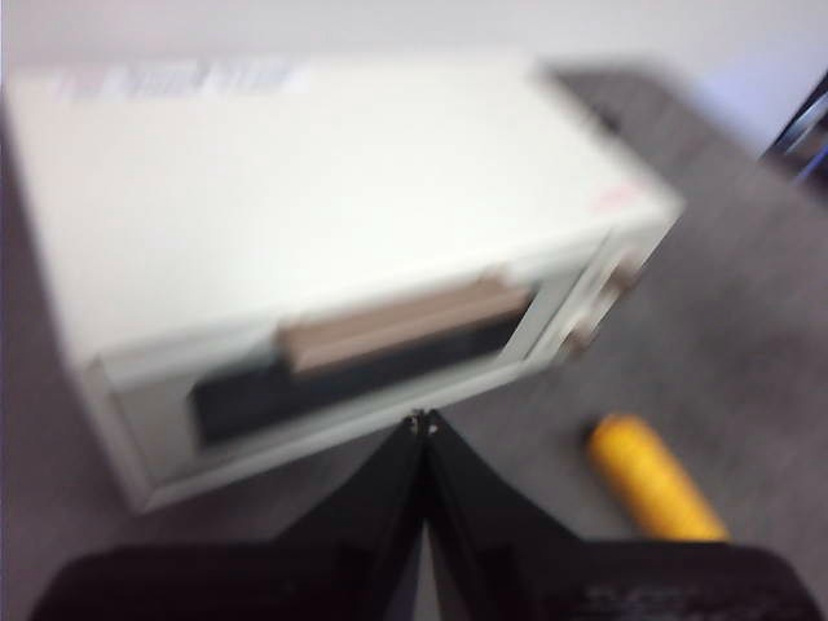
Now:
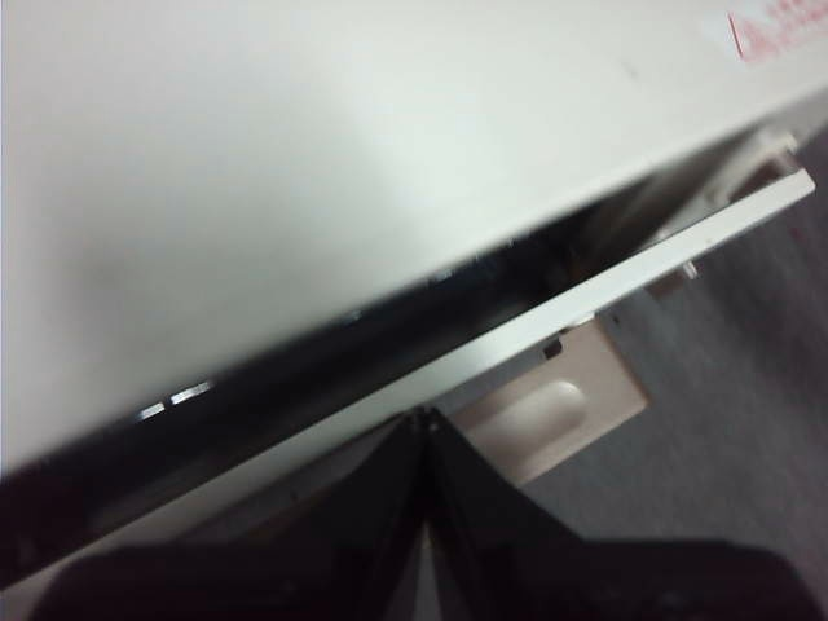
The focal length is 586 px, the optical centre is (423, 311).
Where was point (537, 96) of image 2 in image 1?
[496, 216]
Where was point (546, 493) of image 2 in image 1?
hidden
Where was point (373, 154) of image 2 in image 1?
[425, 229]
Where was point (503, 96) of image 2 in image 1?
[482, 215]
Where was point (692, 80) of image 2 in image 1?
[565, 219]
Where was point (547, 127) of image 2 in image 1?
[500, 228]
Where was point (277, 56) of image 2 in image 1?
[384, 189]
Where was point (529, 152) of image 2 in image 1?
[492, 236]
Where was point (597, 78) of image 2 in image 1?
[523, 213]
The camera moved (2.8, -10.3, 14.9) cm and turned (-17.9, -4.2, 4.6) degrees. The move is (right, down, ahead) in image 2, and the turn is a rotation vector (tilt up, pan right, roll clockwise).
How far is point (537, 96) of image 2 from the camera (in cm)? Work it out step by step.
In image 1: (496, 216)
Lens distortion: small
Corrected for the turn = (496, 216) rotated by (17.9, 4.2, -4.6) degrees = (534, 0)
Disparity in y = 0 − 96 = -96 px
Pixels from centre = 0 − 311 = -311 px
Depth = (focal length × move down − pixels from centre × move ahead) ÷ disparity = (586 × (-10.3) − (-311) × 14.9) ÷ (-96) = (-6035.8 − (-4633.9)) ÷ (-96) = -1401.9 ÷ (-96) = 14.6 cm
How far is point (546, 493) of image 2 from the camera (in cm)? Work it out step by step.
In image 1: hidden, so can't triangulate
Estimated depth ≈ 31.8 cm
